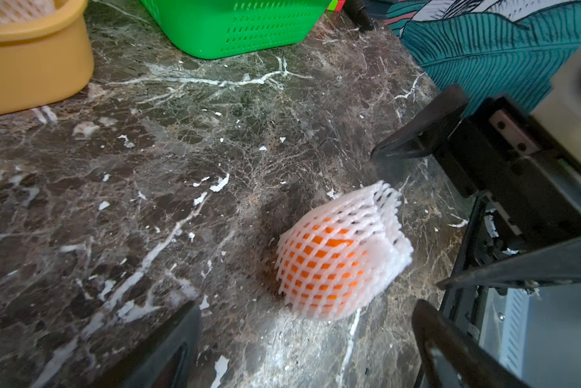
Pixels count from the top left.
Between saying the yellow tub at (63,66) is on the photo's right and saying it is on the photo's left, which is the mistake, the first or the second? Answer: The first
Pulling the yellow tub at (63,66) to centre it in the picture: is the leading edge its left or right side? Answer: Right
